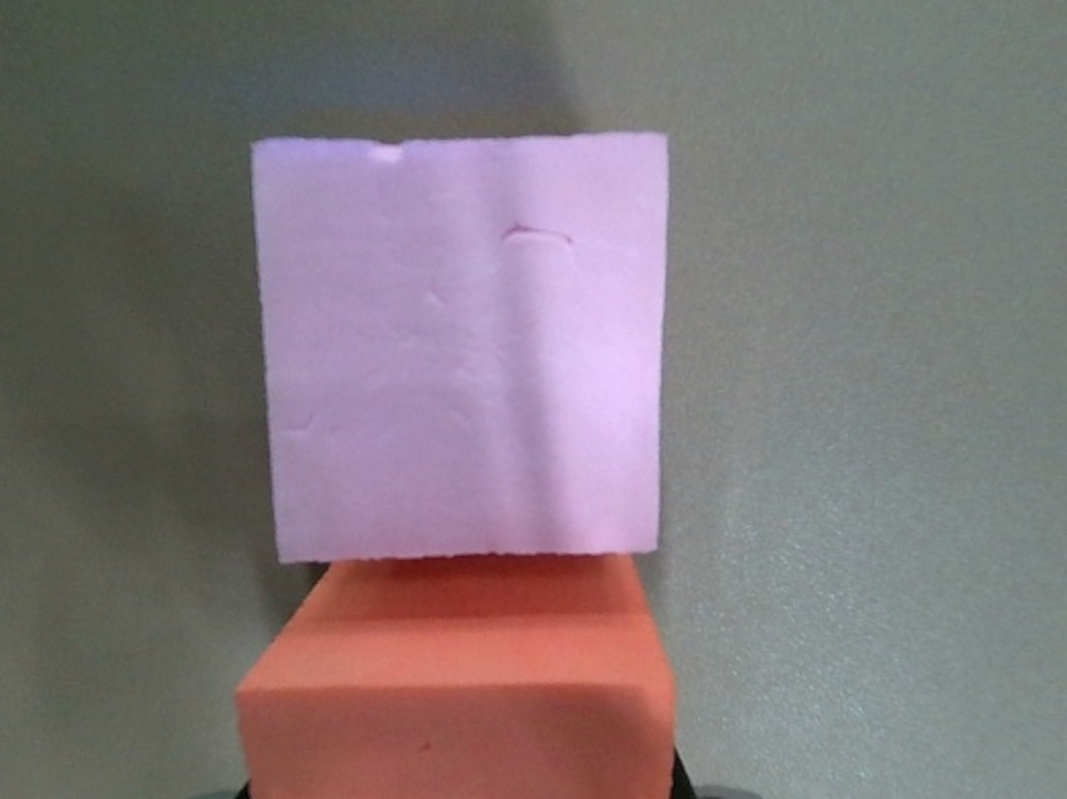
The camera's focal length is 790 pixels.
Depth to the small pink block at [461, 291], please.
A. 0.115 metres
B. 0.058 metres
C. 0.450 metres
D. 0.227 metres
A
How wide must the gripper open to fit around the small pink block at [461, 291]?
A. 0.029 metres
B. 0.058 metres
B
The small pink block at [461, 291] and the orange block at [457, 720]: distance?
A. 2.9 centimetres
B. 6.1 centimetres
B
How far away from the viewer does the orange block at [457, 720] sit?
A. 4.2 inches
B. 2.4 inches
A
